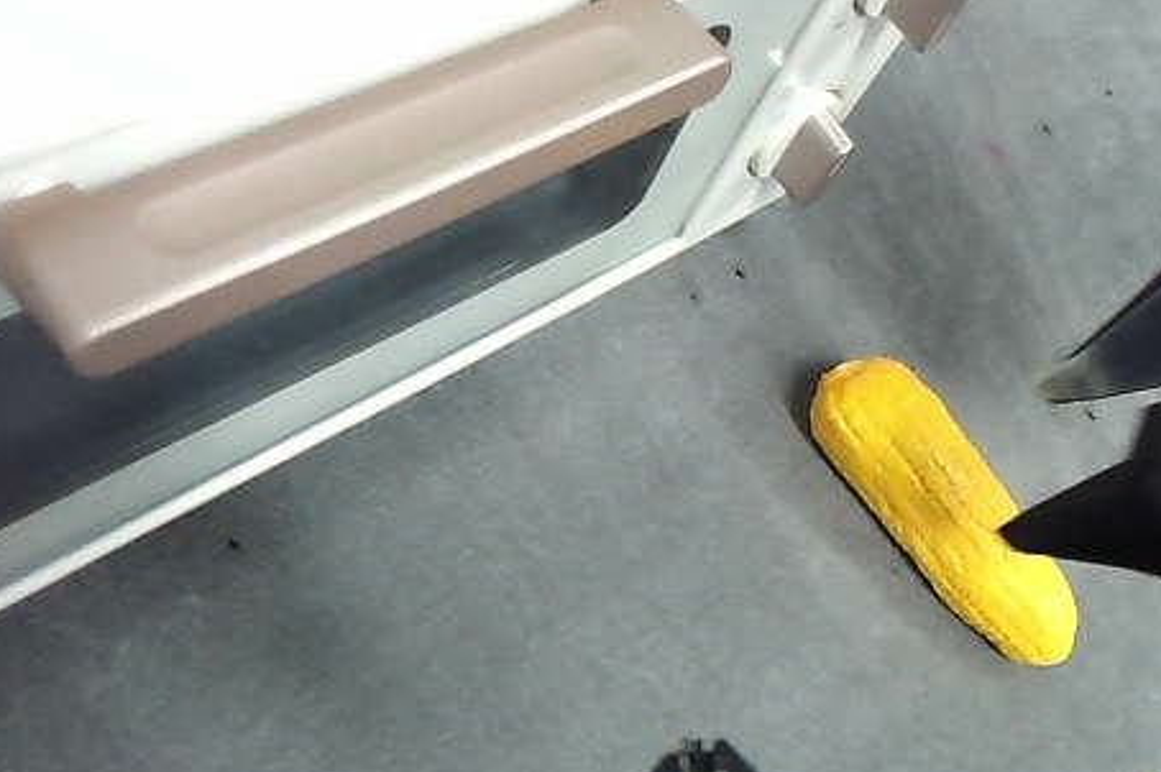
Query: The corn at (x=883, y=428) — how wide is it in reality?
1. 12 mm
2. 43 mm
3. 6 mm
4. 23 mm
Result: 2
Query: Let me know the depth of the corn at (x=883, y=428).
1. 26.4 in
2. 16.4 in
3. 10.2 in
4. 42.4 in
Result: 2
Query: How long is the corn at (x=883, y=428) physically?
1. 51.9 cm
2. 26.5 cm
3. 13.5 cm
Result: 3
